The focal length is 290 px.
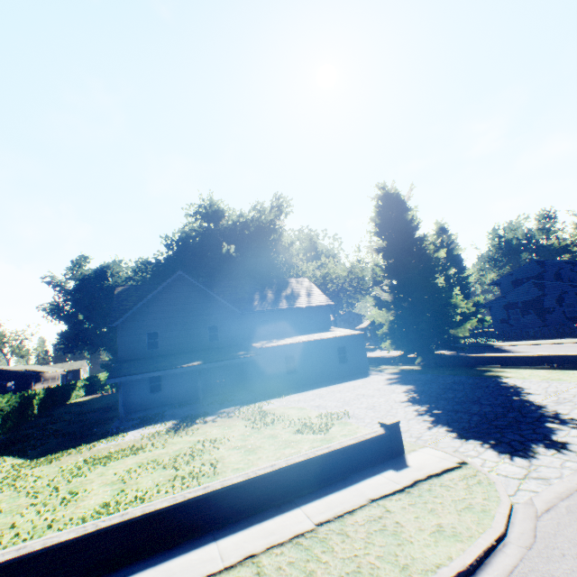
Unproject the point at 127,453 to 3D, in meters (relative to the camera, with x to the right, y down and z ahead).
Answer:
(-6.56, 6.75, 11.77)

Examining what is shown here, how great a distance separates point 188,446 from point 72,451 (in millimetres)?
6372

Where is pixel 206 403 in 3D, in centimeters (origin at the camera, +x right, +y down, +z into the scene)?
(-610, 850, 2133)

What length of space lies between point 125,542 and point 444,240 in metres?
73.3

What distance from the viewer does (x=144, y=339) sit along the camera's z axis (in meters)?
24.1

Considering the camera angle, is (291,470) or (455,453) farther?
(455,453)

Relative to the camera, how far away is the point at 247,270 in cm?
3822

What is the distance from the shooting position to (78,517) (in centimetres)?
727

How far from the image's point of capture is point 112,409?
24.8 metres

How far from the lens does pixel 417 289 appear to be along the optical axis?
23359 mm

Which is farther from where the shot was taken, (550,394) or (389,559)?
(550,394)

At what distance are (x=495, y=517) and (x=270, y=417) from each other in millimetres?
10797

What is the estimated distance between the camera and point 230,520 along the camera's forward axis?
20.0 feet

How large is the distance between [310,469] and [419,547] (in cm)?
290

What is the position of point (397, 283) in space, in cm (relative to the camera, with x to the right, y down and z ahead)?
(860, -39, 2283)

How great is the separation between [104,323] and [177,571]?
70259mm

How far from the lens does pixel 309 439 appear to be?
1059 centimetres

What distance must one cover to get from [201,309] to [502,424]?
22.8 metres

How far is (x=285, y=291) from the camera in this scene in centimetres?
3275

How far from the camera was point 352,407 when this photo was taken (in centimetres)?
1429

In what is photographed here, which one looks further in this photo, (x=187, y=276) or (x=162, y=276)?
(x=162, y=276)

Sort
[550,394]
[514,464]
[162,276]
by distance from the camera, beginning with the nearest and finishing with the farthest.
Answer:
[514,464], [550,394], [162,276]

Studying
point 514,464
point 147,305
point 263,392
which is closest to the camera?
point 514,464
